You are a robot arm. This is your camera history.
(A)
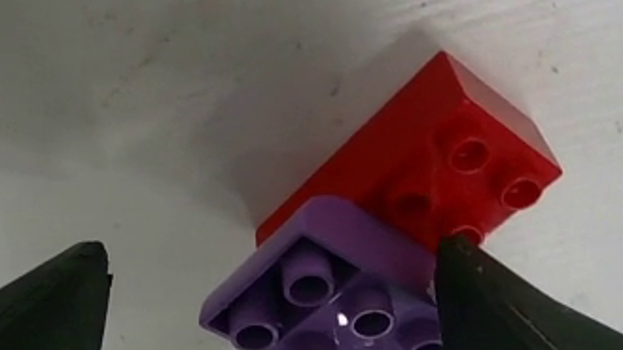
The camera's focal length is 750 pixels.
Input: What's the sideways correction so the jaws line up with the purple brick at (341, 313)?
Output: 14 mm right
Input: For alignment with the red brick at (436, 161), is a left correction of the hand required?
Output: no
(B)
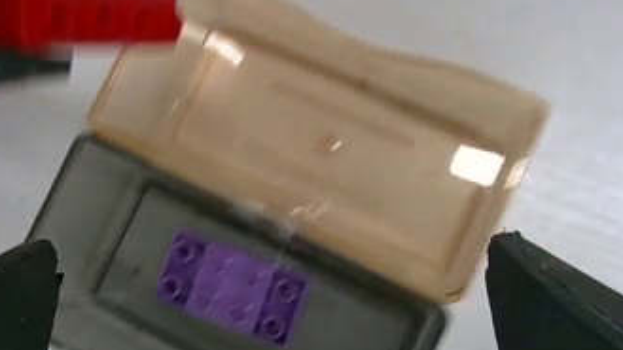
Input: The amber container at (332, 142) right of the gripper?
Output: yes
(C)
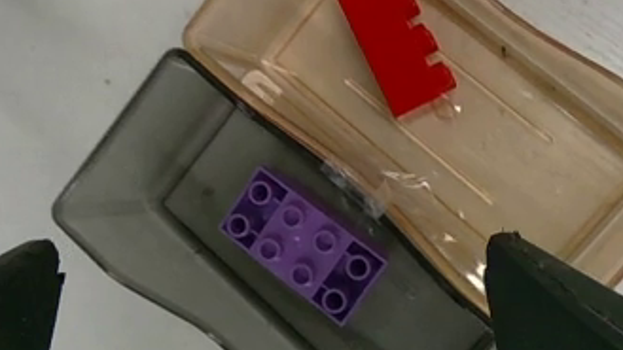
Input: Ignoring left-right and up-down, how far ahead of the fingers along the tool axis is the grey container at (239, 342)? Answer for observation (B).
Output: 69 mm
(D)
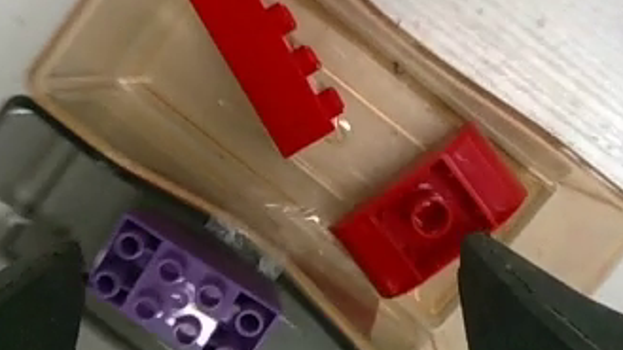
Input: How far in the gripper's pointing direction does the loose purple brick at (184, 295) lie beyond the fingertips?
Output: 45 mm
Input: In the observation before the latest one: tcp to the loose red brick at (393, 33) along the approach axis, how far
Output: 126 mm
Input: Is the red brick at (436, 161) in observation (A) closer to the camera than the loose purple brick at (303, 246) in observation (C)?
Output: yes
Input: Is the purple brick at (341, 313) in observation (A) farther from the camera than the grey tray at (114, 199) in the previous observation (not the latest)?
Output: no
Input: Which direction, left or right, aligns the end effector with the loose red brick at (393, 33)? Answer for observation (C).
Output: right
